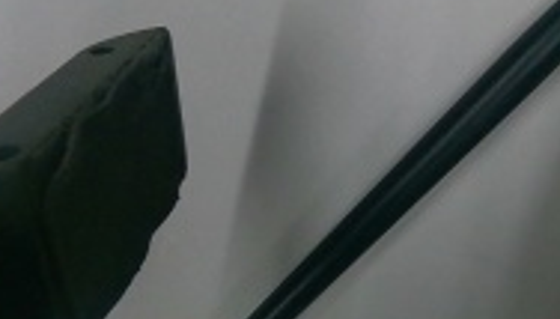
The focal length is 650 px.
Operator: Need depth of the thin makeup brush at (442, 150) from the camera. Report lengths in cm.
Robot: 11
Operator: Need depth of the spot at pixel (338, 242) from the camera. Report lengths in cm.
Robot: 12
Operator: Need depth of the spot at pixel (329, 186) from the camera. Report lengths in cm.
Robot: 12
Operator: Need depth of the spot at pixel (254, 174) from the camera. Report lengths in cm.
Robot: 13
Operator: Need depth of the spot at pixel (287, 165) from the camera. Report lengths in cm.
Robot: 13
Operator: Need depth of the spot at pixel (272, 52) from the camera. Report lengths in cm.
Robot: 12
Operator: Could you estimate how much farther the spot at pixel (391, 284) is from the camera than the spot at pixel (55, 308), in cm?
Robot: 5
